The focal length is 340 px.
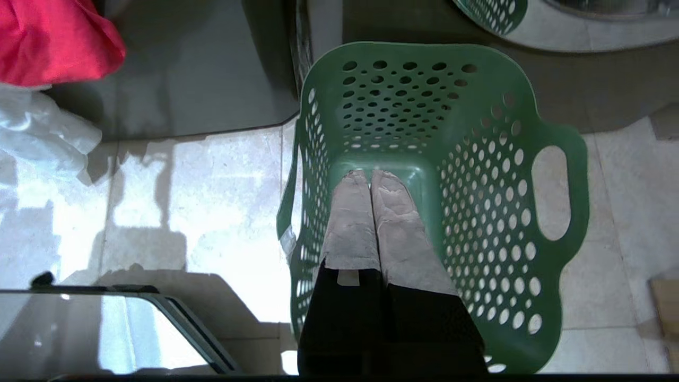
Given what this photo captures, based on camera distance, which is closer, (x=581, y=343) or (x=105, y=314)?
(x=105, y=314)

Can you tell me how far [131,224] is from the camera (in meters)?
0.664

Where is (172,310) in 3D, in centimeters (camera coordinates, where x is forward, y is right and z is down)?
(41.4, -20.4, 14.3)

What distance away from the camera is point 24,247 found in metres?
0.648

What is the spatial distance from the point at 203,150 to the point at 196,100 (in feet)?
0.526

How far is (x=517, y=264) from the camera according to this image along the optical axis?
402 millimetres

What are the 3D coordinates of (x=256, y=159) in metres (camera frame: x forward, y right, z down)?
(0.704, -0.173, -0.066)

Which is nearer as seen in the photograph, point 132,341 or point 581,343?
point 132,341

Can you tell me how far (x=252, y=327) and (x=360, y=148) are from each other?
380 millimetres

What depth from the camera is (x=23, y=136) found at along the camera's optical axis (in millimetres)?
500

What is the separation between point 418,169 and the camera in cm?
65.9

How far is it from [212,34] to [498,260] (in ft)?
1.516

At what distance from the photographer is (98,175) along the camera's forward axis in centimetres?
68.5

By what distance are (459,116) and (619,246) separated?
0.477m

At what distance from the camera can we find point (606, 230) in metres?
0.695

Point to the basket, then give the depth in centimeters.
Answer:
(493, 212), 46.5 centimeters

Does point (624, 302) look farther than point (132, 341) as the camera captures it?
Yes

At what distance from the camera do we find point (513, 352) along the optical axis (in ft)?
1.232
